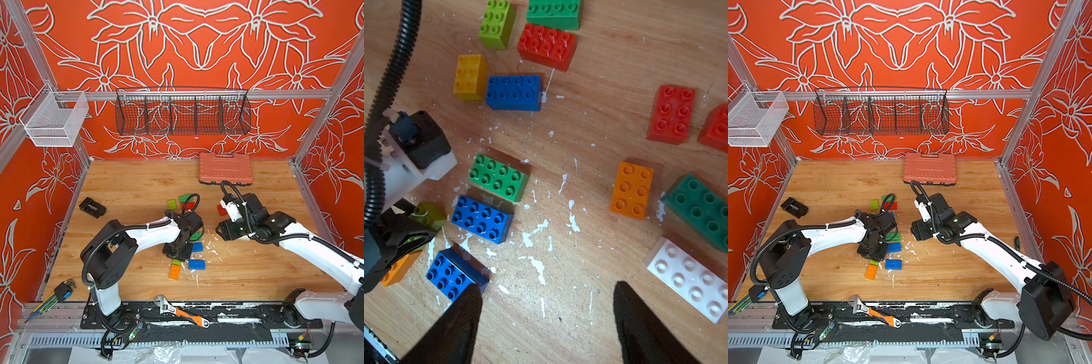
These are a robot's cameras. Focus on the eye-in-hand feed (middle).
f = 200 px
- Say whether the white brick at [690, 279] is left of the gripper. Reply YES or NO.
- NO
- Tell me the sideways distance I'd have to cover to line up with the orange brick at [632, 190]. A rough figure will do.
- Estimate: 8 centimeters to the right.
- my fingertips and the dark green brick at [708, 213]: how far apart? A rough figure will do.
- About 17 centimeters.
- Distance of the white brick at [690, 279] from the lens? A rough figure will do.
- It's 18 centimeters away.
